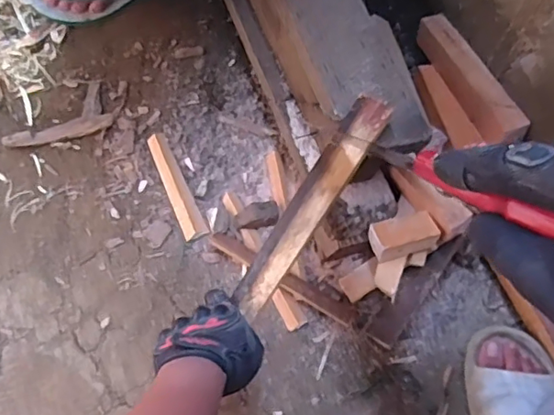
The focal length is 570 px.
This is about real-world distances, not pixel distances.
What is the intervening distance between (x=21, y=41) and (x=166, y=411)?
774 millimetres

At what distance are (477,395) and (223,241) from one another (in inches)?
15.69

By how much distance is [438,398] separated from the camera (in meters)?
0.74

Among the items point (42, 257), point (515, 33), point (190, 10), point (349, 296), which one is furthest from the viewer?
point (190, 10)

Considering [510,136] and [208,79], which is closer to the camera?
[510,136]

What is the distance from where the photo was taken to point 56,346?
2.705 ft

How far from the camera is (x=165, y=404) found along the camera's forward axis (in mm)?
401

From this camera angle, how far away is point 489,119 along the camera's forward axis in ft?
2.50

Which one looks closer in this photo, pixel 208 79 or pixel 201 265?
pixel 201 265

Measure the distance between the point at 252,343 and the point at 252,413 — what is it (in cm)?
23.4

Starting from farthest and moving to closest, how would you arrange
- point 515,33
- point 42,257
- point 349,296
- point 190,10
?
point 190,10, point 42,257, point 349,296, point 515,33

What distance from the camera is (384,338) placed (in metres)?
0.76

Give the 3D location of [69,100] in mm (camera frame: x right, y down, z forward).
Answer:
(-331, -172, 935)

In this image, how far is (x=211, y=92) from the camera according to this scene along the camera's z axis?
92.9 centimetres

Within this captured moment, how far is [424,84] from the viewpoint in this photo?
0.86 m

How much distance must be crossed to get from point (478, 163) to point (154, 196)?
0.67 m

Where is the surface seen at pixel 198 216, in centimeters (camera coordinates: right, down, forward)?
(-11.5, 1.3, 84.9)

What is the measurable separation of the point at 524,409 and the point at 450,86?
0.45 meters

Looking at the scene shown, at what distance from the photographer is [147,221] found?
0.87 metres

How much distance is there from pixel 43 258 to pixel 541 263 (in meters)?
0.78

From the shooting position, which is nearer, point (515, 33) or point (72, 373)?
point (515, 33)

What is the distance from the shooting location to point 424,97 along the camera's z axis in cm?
84.6

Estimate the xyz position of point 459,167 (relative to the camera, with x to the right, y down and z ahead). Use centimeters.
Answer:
(9.2, -2.0, 27.8)
